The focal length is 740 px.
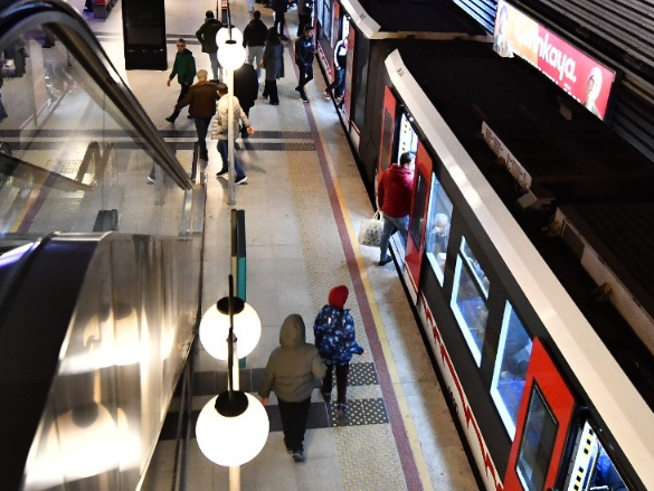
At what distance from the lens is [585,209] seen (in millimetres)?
4342

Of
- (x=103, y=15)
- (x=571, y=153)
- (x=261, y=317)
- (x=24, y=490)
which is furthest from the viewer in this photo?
(x=103, y=15)

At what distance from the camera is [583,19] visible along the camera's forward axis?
282 inches

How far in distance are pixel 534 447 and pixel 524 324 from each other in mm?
718

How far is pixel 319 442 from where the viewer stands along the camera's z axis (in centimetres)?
605

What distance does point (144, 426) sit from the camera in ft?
13.9

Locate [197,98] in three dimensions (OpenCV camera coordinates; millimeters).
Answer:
(-1672, -1918, 9720)

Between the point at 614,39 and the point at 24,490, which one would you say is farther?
the point at 614,39

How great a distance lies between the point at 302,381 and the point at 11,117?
516 cm

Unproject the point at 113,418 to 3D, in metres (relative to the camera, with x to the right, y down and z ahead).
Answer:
(-0.82, 0.67, 3.04)

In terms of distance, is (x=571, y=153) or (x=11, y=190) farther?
(x=571, y=153)

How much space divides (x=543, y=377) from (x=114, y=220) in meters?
2.76

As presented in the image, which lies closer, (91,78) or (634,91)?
(91,78)

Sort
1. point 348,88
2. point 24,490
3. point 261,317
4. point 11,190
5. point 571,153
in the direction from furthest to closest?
point 348,88 → point 261,317 → point 571,153 → point 11,190 → point 24,490

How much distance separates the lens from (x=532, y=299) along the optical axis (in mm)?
4204

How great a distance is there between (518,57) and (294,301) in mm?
3774

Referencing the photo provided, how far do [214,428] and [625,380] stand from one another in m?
1.81

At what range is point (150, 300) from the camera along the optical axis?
4.07 m

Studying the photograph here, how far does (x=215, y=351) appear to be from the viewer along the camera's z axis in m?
4.40

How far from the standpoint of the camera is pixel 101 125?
6627mm

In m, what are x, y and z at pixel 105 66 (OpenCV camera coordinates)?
(-0.93, -0.76, 3.19)

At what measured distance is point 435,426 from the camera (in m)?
6.21

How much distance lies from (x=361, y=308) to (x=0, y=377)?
6.00 m
